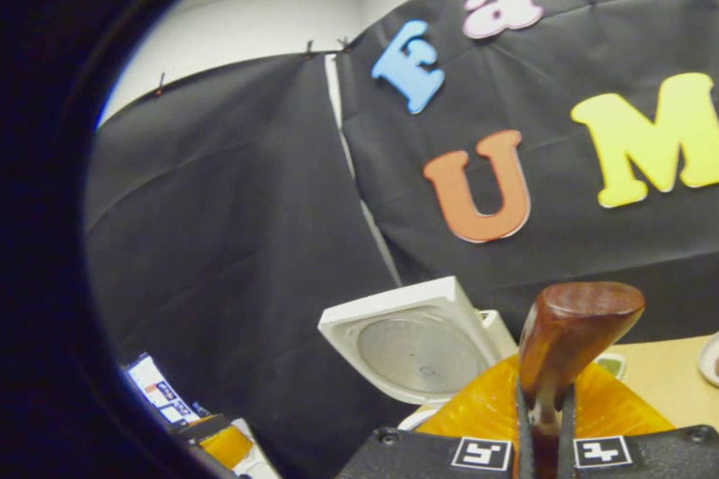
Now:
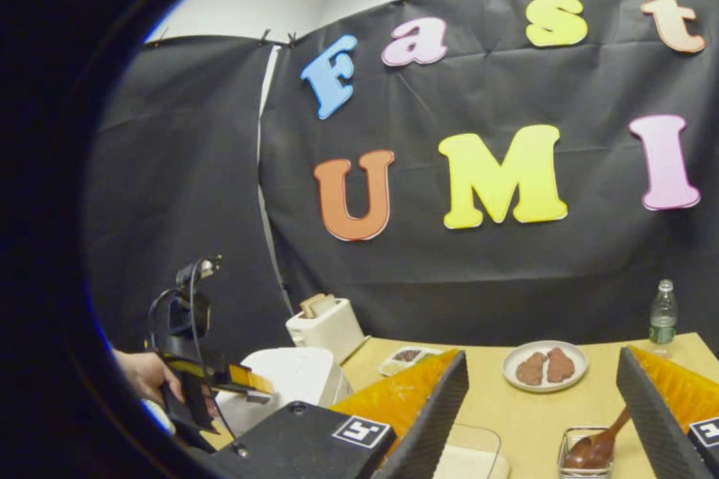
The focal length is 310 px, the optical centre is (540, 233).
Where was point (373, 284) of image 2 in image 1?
[524, 287]
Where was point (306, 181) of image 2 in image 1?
[418, 184]
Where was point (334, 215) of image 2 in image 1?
[461, 216]
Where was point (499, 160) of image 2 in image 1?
[651, 118]
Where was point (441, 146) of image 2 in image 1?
[576, 114]
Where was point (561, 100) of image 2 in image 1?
[698, 45]
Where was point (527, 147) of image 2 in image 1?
[679, 100]
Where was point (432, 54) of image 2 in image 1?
[526, 17]
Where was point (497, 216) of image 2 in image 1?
[663, 184]
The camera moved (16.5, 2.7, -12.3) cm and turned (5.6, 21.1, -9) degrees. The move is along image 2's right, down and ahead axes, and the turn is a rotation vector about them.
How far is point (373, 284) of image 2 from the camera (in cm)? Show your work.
Same point in image 1: (524, 287)
Lens distortion: too large to triangulate
Depth by eye ≈ 88.0 cm
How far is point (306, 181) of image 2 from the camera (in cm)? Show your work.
Same point in image 1: (418, 184)
Lens distortion: too large to triangulate
Depth by eye ≈ 83.5 cm
